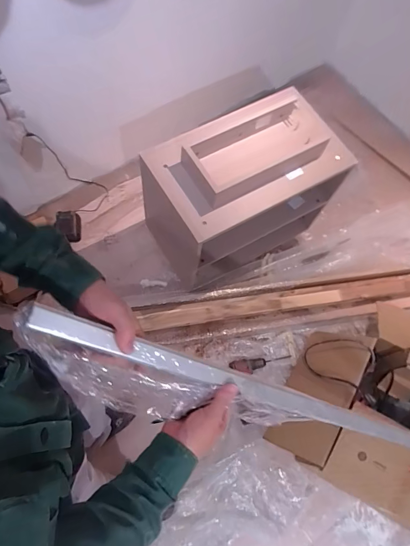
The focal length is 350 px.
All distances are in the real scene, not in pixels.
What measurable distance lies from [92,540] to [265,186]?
1.033 m

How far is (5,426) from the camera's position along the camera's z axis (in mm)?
294

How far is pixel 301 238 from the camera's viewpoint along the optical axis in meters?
1.620

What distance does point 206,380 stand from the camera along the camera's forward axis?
1.581ft

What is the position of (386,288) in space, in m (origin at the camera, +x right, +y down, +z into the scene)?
(0.734, 0.075, 1.487)

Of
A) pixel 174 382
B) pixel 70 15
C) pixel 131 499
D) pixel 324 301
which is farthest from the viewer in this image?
pixel 324 301

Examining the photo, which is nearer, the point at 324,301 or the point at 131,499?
the point at 131,499

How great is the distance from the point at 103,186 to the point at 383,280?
1267mm

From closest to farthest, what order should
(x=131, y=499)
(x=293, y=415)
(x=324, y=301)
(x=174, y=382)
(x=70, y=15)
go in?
1. (x=131, y=499)
2. (x=174, y=382)
3. (x=293, y=415)
4. (x=70, y=15)
5. (x=324, y=301)

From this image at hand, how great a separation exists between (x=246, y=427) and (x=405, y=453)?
1.640ft

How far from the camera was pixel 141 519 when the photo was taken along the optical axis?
37.2 cm

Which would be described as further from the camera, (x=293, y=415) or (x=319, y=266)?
(x=319, y=266)

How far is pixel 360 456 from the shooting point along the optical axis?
1053 millimetres

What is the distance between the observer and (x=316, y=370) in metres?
1.273

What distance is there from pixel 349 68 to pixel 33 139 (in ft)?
5.467

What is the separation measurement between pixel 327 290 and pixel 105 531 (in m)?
1.247

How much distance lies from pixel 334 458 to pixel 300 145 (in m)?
0.959

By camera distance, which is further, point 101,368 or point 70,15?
point 70,15

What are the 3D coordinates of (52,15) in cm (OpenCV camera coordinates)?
(-44.6, -73.3, 106.7)

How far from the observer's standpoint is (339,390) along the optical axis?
1176 millimetres

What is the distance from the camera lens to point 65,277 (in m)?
0.431

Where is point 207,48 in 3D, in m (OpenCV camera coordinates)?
(0.002, -1.009, 1.732)

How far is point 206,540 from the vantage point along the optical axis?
108.6 cm
